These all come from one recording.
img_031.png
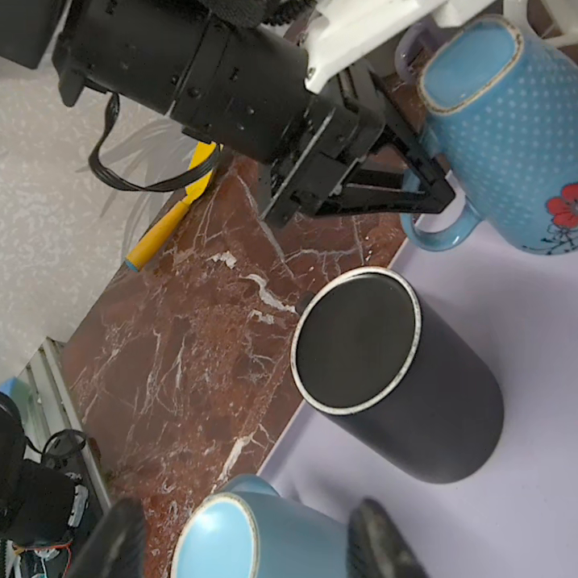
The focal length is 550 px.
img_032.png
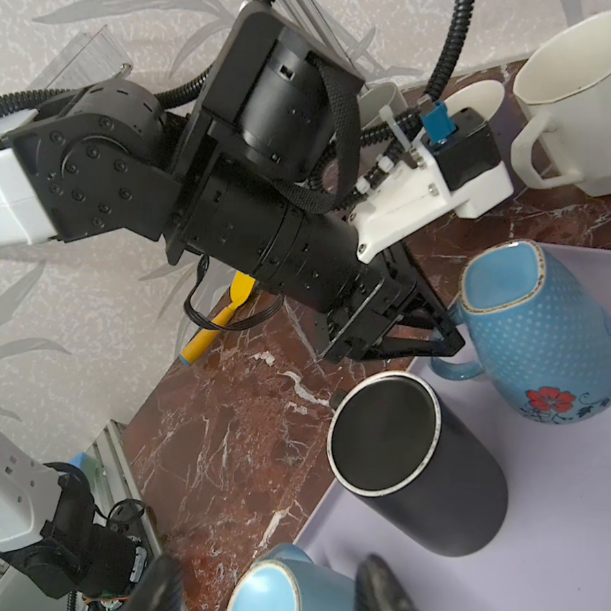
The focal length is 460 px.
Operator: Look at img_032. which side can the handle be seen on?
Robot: right
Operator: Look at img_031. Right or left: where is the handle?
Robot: left
